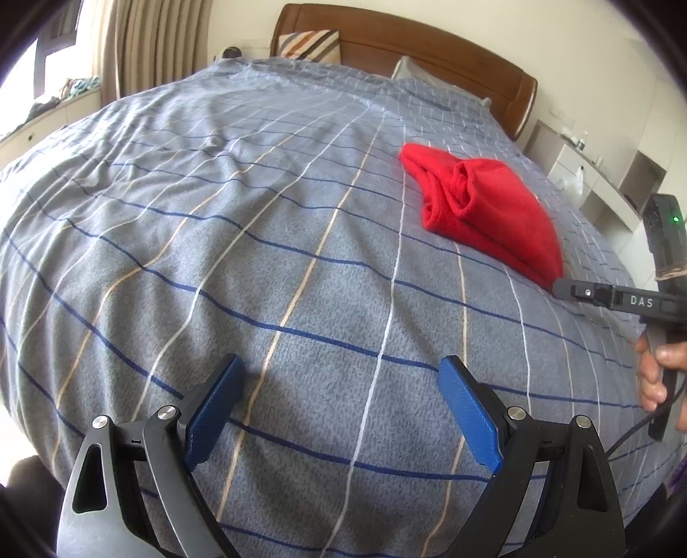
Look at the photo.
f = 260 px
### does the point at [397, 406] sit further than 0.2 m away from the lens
Nope.

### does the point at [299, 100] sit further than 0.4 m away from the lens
Yep.

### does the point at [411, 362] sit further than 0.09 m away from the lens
Yep.

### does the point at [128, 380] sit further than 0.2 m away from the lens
Nope.

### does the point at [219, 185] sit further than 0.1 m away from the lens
Yep.

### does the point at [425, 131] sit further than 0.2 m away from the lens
Yep.

